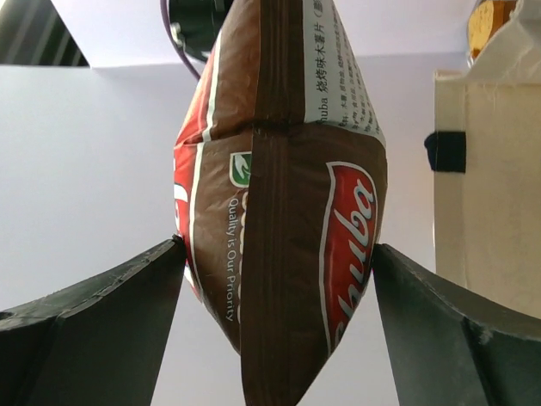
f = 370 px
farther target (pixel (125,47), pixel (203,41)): Pixel (125,47).
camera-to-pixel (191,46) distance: 35.6 centimetres.
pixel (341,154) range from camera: 12.2 centimetres.
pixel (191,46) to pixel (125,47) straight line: 65.0 centimetres.
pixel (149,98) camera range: 90.7 centimetres.
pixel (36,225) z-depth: 79.1 centimetres.
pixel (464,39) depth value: 86.2 centimetres.
